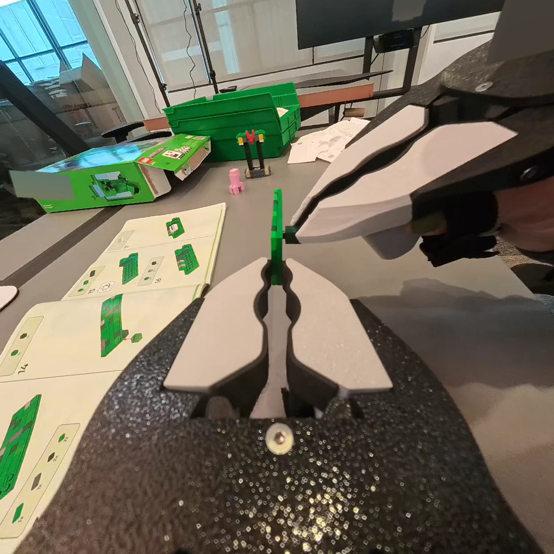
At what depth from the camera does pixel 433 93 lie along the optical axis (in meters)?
0.123

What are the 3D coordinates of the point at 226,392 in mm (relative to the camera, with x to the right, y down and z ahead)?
(-14, 32, 65)

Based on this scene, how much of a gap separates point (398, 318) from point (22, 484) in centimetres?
27.6

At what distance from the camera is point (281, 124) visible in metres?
0.515

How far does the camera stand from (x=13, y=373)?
0.643 feet

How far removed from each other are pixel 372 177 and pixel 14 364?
1.019ft

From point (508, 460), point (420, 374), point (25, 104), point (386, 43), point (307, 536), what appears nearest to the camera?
point (307, 536)

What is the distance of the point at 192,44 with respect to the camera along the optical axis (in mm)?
3192

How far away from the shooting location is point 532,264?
3.354ft

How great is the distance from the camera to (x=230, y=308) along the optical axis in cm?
9.0

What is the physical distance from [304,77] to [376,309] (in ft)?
5.300

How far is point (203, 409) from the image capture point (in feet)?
0.199

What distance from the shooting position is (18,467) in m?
0.149

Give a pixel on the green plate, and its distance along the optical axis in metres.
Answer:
(276, 237), 0.124 metres

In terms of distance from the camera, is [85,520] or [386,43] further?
[386,43]

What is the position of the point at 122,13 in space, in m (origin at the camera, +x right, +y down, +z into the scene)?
(-1.925, -3.278, 2.891)

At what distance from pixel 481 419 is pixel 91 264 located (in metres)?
0.434

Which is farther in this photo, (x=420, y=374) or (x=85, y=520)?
(x=420, y=374)
